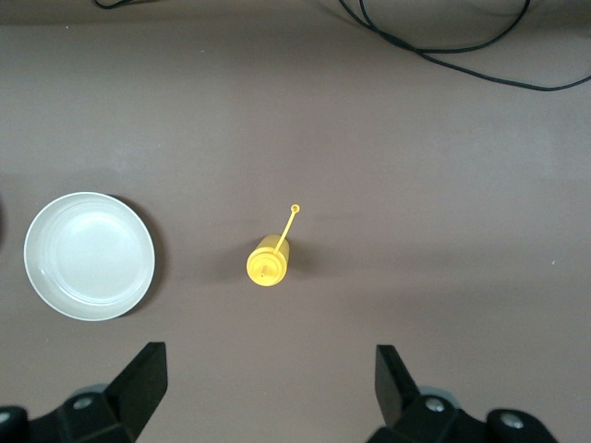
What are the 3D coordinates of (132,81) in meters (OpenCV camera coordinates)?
(-0.251, -0.215, 0.539)

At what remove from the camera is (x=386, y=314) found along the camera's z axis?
1.884 feet

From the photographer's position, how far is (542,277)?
571mm

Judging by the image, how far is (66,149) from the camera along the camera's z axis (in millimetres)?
547

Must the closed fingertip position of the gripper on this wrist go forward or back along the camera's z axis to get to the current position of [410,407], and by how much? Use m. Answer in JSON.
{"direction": "back", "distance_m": 0.057}

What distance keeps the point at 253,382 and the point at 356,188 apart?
35.6 cm

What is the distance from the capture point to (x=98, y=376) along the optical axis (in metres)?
0.580

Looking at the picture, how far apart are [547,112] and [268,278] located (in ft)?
1.643

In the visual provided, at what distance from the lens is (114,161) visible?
549 millimetres

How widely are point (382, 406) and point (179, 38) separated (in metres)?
0.570

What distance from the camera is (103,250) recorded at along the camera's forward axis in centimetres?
55.5

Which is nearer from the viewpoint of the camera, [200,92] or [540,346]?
[200,92]

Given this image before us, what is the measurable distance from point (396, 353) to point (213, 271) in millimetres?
464

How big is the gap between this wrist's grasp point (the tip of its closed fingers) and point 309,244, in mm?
402

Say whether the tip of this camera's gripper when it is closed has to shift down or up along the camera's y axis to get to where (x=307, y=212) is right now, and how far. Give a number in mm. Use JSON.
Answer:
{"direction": "up", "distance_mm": 76}

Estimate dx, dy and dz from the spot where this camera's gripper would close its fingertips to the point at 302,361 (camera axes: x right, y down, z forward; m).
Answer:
(0.019, 0.165, 0.417)

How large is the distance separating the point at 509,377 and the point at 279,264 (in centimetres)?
45.9

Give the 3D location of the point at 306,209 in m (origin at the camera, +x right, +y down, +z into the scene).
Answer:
(0.013, -0.021, 0.559)

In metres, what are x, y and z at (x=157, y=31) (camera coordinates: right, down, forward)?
(-0.211, -0.288, 0.533)

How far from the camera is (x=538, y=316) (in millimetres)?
577

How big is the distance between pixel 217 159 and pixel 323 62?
219mm

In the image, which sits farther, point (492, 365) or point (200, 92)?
point (492, 365)

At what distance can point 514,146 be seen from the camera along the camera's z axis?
55.3 centimetres

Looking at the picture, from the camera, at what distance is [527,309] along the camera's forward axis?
576mm

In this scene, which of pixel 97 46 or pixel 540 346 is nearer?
pixel 97 46
